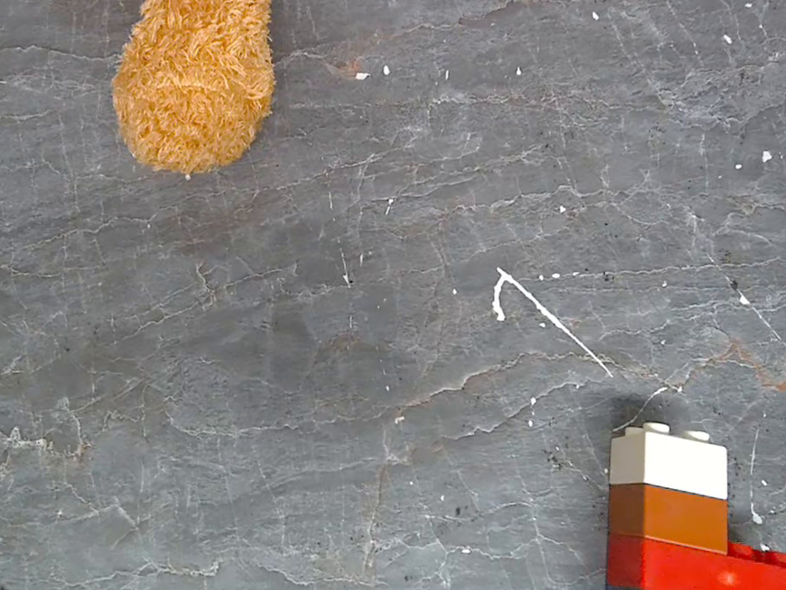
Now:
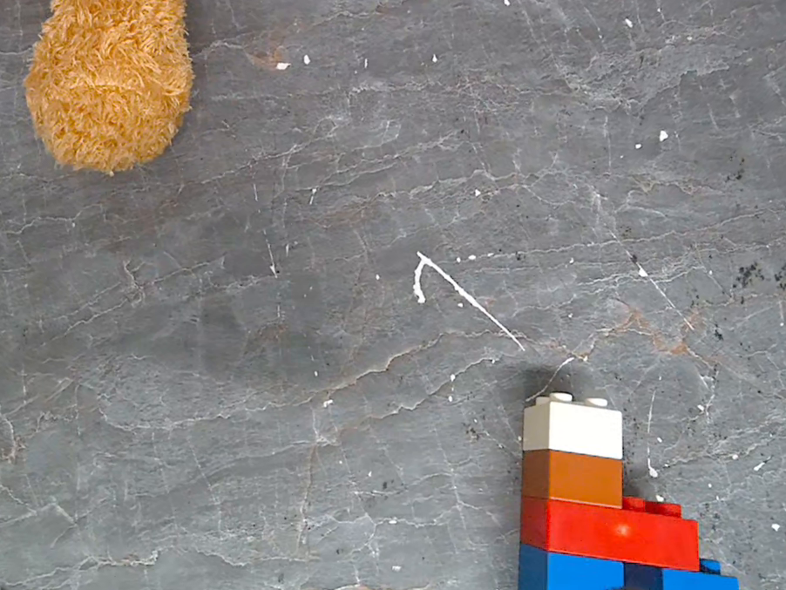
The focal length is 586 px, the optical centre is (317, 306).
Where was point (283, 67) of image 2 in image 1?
[362, 77]
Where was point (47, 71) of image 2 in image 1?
[135, 70]
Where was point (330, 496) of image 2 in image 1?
[400, 518]
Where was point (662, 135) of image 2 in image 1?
[765, 156]
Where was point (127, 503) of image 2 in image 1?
[189, 510]
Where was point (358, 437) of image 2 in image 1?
[431, 457]
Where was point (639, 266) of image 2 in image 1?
[740, 293]
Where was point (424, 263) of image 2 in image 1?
[504, 280]
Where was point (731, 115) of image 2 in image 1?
out of view
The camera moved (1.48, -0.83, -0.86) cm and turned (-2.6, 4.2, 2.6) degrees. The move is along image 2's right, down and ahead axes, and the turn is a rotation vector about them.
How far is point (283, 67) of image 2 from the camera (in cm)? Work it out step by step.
In image 1: (362, 77)
Lens distortion: small, but non-square pixels can throw off triangulation
Estimated depth ~ 32.7 cm
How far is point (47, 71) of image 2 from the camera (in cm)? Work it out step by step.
In image 1: (135, 70)
Lens distortion: small, but non-square pixels can throw off triangulation
Estimated depth ~ 25.9 cm
